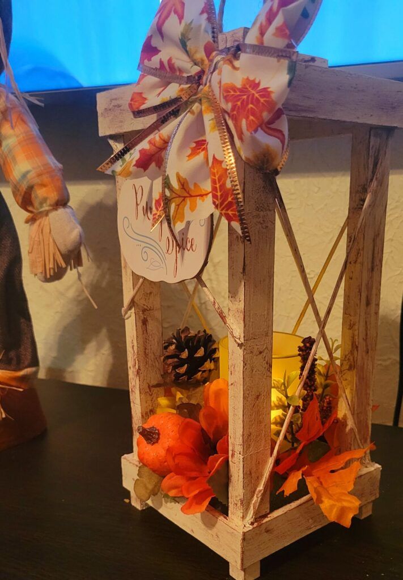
**i need the depth for the spot at column 195, row 382
Answer in meters. Number only.**
0.593

**the camera and the spot at column 238, row 190 more than 0.3 m apart? Return a boolean.**
true

**How far is the pumpkin shaped paper tag located at column 158, row 240 located from the artificial orange pumpkin located at column 158, row 440? Answer in meters. Number only.**
0.141

**What's the depth of the wooden slat located at column 254, row 342 in this frame? Answer in meters. Number only.**
0.463

**Please estimate how far the wooden slat located at column 254, row 342 lies from the spot at column 238, row 190. Answer in meters. Number only.**
0.097

**How far into the scene is the artificial orange pumpkin located at column 158, row 440, counting from the camera? Answer in meters. Number only.**
0.524

**Relative to the camera, is the pumpkin shaped paper tag located at column 158, row 240 farther off than the spot at column 325, row 146? Return a boolean.**
false

